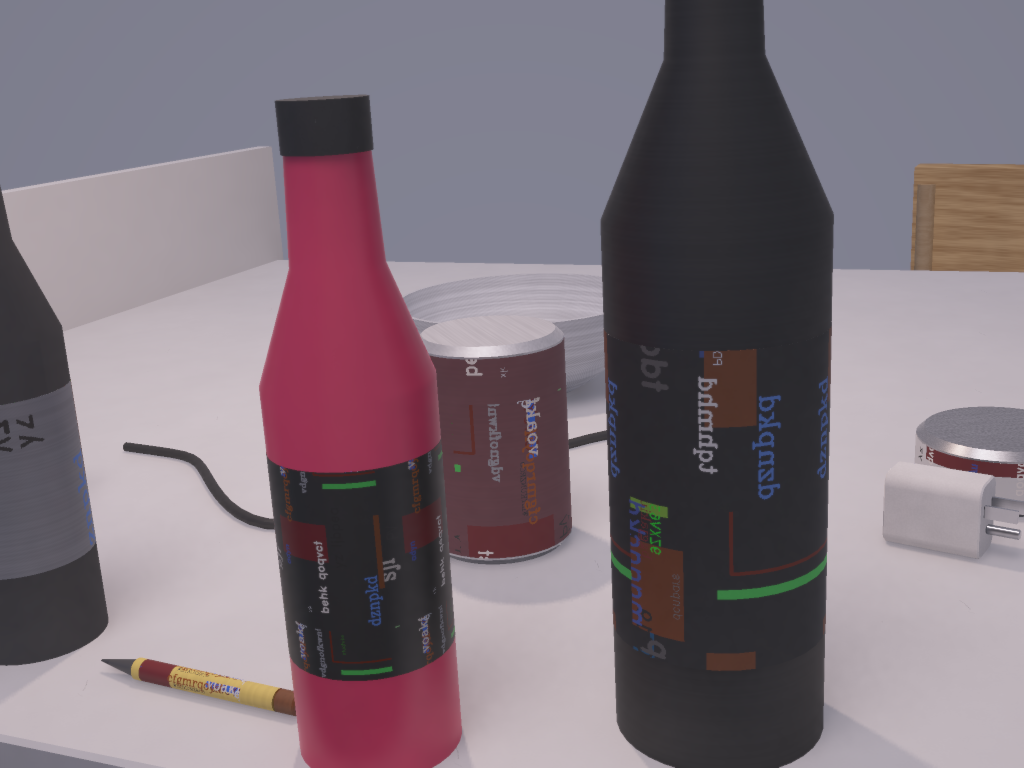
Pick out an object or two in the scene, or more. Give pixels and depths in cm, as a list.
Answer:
- pen (208,684): 47.4 cm
- can (503,436): 56.5 cm

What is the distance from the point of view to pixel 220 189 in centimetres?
138.5

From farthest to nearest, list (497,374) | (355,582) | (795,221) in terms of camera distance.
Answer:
1. (497,374)
2. (355,582)
3. (795,221)

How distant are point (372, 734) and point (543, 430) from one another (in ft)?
0.656

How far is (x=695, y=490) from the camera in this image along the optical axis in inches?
15.10

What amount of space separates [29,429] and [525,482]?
0.222 metres

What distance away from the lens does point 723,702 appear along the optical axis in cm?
40.2

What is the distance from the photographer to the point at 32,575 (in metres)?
0.505

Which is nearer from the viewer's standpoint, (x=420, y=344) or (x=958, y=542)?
(x=420, y=344)

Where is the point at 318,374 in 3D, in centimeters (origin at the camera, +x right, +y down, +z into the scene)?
(-6.1, -0.3, 37.9)

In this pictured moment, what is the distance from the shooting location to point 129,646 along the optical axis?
0.524 meters

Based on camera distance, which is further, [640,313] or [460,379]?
[460,379]

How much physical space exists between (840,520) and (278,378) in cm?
34.3

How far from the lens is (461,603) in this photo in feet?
1.796

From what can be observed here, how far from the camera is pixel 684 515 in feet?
1.271

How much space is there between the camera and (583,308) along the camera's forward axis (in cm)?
93.9

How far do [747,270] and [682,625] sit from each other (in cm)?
12.1

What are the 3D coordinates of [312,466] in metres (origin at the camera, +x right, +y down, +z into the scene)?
(-0.064, 0.027, 0.386)
